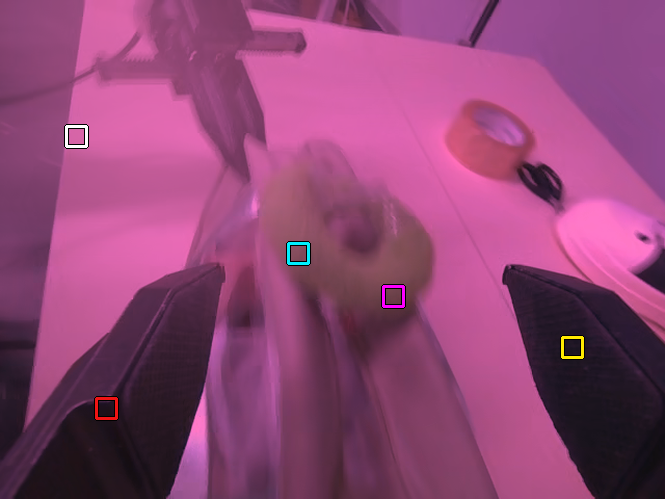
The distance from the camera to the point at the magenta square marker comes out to 0.13 m.
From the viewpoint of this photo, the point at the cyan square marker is 0.13 m away.
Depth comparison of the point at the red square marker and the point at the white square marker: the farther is the point at the white square marker.
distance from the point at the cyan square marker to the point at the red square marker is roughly 0.08 m
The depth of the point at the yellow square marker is 0.07 m.
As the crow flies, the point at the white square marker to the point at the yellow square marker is 0.42 m.
